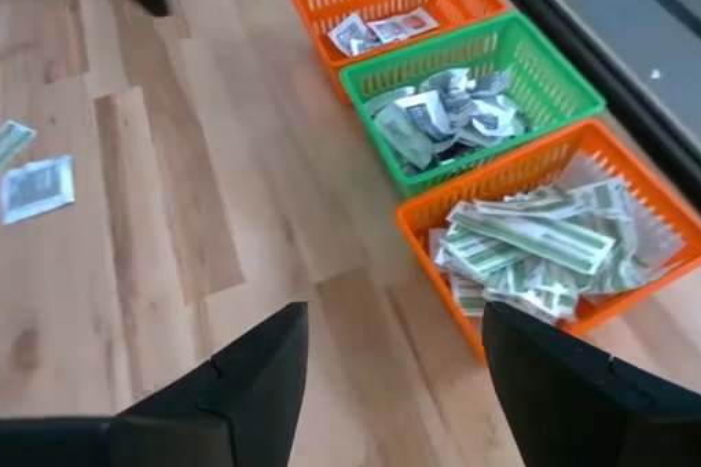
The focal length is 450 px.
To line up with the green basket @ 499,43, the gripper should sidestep right.
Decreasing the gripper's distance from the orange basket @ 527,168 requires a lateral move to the right.
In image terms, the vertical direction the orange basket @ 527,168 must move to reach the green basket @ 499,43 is up.
